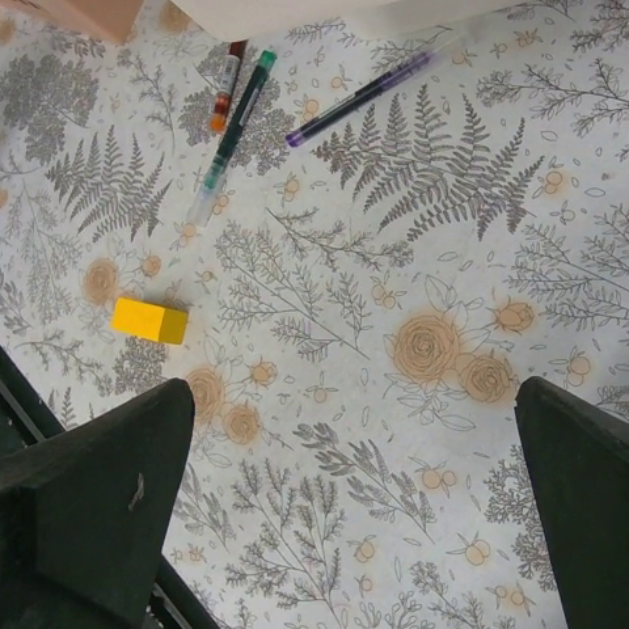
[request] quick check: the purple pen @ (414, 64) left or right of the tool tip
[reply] Going by the photo, right.
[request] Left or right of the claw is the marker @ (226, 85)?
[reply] For the marker @ (226, 85), it's left.
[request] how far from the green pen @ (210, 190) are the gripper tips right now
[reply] My estimate: 32.5 cm.
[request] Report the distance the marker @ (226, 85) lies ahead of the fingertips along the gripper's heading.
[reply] The marker @ (226, 85): 33.8 cm.
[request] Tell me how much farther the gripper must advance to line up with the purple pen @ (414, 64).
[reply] Still 28.8 cm.
